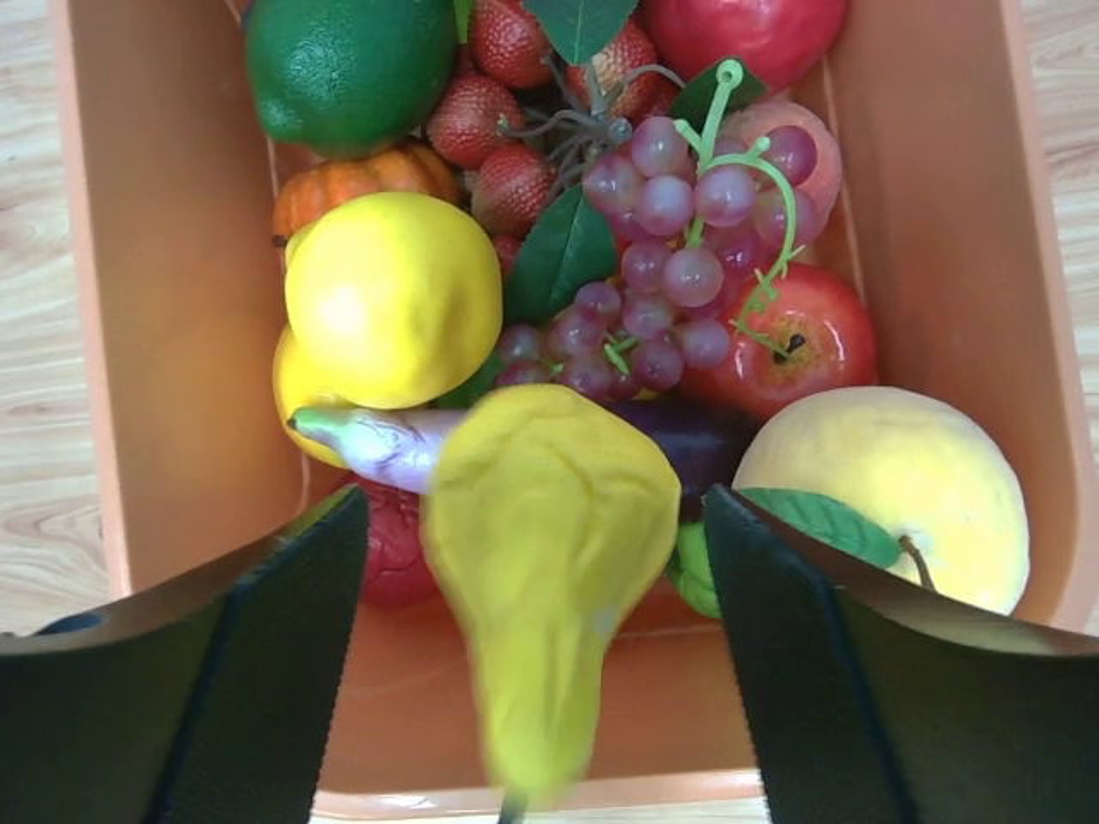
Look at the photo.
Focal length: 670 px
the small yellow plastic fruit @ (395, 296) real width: 6.8 cm
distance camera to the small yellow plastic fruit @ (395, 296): 19.7 cm
